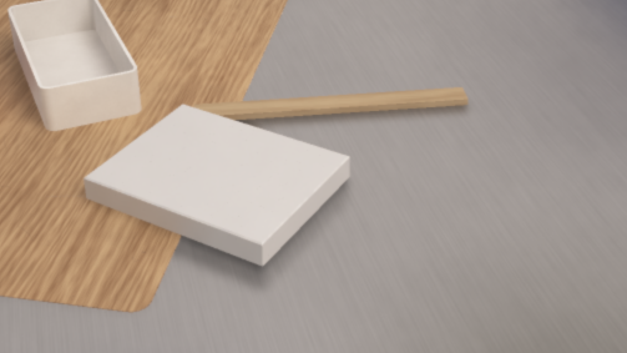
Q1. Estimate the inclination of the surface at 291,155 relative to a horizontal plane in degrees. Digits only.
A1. 0

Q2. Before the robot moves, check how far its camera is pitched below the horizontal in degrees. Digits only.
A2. 35

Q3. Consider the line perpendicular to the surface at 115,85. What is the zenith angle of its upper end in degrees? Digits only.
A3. 90

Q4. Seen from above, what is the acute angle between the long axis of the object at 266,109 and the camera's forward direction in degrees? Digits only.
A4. 83

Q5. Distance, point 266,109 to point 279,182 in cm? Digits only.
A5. 8.8

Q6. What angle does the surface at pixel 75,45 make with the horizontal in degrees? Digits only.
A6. 0

